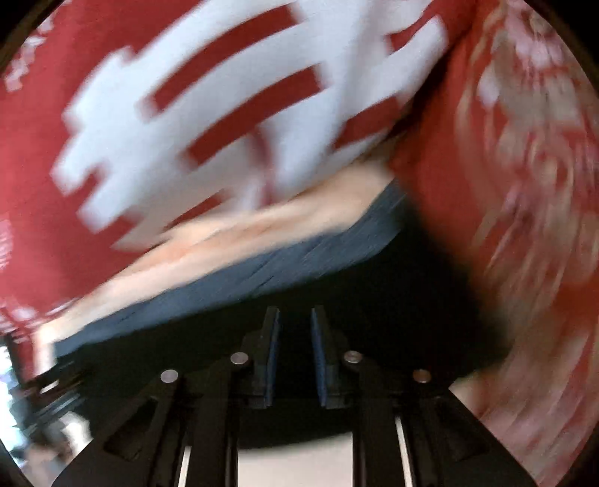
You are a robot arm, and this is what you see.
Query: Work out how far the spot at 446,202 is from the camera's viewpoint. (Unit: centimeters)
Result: The spot at 446,202 lies at roughly 10.9 centimetres from the camera.
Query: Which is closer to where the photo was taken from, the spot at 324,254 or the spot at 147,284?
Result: Of the spot at 324,254 and the spot at 147,284, the lower depth value goes to the spot at 324,254.
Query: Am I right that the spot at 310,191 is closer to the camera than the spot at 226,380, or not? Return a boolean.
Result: False
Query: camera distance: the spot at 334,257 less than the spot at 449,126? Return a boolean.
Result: False
